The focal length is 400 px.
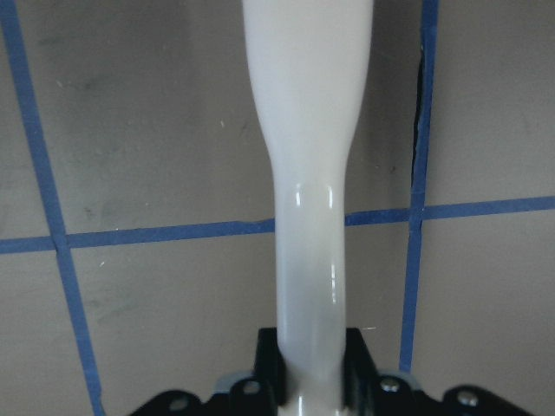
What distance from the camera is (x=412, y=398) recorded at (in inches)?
4.25

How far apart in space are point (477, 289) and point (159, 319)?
0.772 ft

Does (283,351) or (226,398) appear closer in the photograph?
(226,398)

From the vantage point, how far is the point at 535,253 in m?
0.297

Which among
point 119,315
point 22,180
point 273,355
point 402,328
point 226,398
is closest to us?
point 226,398

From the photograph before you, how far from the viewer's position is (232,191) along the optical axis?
0.261 m

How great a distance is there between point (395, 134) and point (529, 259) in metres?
0.147

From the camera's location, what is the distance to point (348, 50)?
0.138 m

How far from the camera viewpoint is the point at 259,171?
25.8 centimetres

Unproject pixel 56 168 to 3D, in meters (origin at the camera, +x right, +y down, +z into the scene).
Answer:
(-0.136, -0.025, 0.246)

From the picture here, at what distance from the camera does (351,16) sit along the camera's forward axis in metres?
0.137

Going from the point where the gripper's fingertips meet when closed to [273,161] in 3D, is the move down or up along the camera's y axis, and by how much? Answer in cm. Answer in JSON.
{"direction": "up", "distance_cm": 7.5}

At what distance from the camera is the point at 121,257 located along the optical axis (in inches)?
10.58

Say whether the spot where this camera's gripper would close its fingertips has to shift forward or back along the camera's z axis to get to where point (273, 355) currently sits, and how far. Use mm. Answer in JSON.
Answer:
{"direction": "back", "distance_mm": 25}

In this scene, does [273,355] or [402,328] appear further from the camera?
[402,328]

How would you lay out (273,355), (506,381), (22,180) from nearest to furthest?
1. (273,355)
2. (22,180)
3. (506,381)

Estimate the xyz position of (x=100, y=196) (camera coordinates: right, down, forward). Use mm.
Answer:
(-113, -8, 254)

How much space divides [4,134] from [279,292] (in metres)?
0.201

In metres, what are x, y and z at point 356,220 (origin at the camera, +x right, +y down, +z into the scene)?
(0.053, 0.008, 0.275)

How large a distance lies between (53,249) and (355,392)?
220mm

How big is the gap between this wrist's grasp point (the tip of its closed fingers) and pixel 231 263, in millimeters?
127

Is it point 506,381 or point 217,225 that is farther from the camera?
point 506,381

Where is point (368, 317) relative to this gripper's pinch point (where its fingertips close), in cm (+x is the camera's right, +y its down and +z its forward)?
(5.6, 2.4, 14.2)

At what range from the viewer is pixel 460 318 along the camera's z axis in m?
0.310

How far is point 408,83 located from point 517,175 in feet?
0.341

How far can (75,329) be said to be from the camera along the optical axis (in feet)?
0.930

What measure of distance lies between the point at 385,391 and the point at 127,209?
20.0 cm
